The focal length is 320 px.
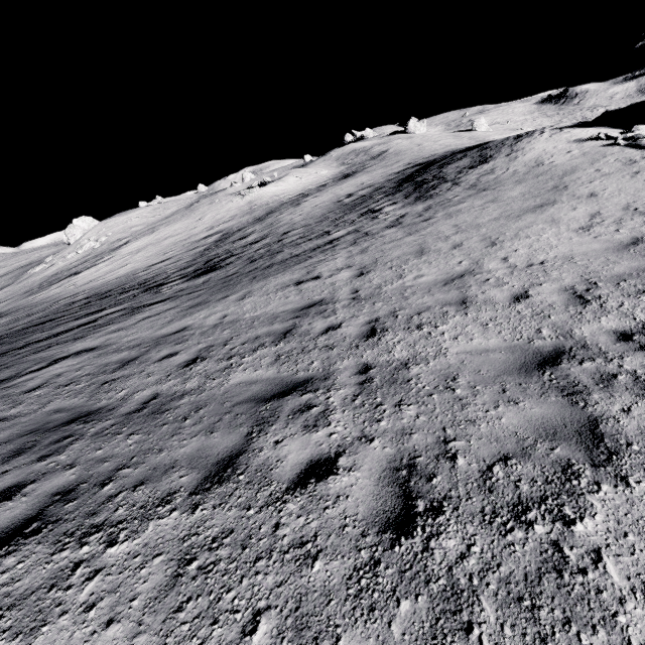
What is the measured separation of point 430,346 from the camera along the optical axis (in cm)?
593

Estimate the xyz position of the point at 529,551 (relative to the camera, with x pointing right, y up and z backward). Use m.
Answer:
(1.62, -1.79, -2.52)

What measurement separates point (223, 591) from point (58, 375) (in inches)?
331

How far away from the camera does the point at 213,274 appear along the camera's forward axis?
17031 mm

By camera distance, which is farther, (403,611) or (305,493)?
(305,493)

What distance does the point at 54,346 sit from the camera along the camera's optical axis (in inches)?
446

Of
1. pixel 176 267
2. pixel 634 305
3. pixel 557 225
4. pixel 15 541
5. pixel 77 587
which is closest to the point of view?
pixel 77 587

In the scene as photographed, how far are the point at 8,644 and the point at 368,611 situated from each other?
274 cm

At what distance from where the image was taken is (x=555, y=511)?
2771 mm

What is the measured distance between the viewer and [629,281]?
6.54 metres

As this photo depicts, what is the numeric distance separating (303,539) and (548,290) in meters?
6.94

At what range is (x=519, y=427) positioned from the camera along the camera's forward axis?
12.3 feet

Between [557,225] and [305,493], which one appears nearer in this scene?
[305,493]

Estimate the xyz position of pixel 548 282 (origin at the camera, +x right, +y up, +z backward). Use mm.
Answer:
(5067, 892, -7223)

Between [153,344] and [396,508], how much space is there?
326 inches

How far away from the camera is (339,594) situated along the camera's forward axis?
8.11 ft

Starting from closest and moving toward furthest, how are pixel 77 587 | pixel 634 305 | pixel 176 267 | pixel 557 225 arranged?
pixel 77 587, pixel 634 305, pixel 557 225, pixel 176 267

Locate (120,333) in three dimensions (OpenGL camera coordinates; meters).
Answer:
(-6.88, -0.36, -10.98)

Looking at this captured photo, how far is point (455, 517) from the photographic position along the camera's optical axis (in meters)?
2.88

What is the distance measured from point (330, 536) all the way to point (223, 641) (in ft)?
3.42

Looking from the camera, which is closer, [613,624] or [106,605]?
[613,624]

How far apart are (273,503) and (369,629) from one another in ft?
4.54

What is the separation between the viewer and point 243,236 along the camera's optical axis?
25.8 metres
